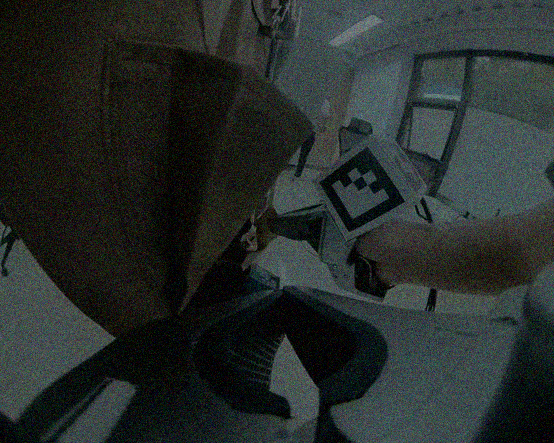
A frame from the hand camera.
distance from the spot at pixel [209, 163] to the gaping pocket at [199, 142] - 1.0 cm
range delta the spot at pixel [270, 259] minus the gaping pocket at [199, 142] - 103.9 cm
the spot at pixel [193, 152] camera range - 6.0 cm
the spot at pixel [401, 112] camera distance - 173.0 cm
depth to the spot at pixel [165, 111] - 4.9 cm
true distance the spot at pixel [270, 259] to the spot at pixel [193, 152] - 107.7 cm
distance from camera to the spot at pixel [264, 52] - 14.6 cm
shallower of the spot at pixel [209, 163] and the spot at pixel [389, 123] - the spot at pixel [209, 163]
